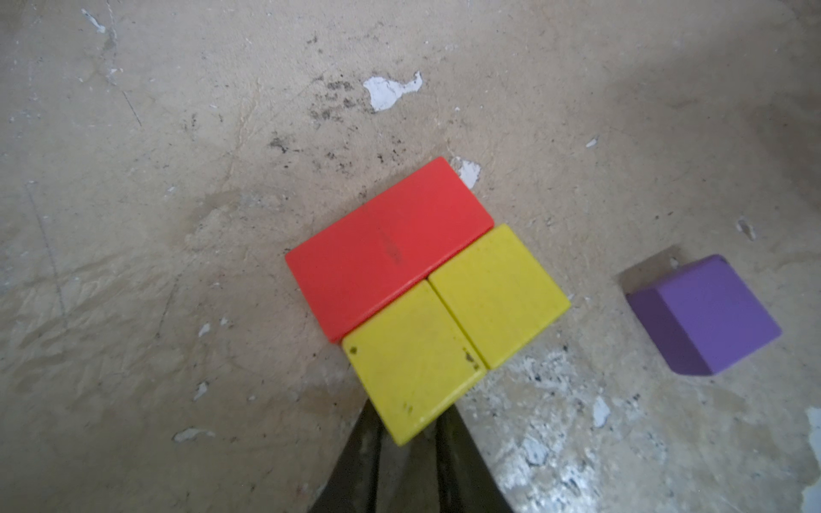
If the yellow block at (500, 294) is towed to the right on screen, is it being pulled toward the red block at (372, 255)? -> no
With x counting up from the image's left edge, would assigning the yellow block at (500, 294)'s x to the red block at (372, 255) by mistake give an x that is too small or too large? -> too large
